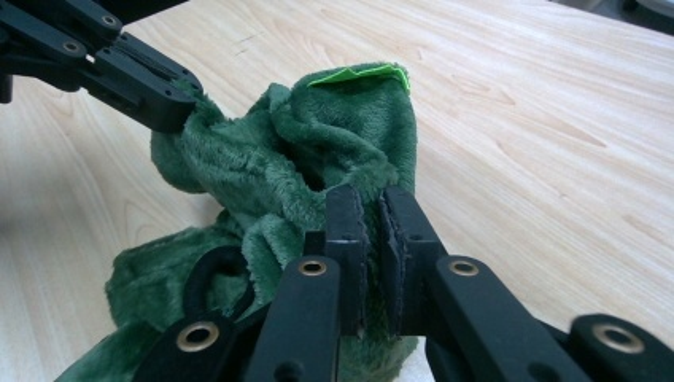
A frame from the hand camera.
Which is nearer in depth, point (x=579, y=124) or point (x=402, y=171)? Tell me briefly.
Pretty sure it's point (x=402, y=171).
Looking at this photo, what's the depth of point (x=538, y=16)? Tell me briefly.
Its depth is about 369 mm.
Work out how far point (x=452, y=107) is from the camera's viewpoint. Tell me briefly.
287 mm from the camera.
Say whether point (x=631, y=64) sits closer to the lens than point (x=280, y=153) does. (Y/N)
N
